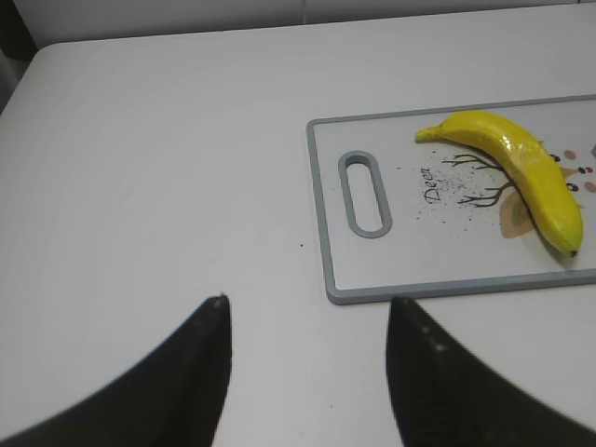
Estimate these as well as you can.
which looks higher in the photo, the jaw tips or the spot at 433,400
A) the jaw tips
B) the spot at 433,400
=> A
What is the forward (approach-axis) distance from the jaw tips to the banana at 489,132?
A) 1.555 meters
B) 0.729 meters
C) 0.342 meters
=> C
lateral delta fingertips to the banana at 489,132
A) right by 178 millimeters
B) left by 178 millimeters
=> A
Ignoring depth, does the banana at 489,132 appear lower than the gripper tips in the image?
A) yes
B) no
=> B
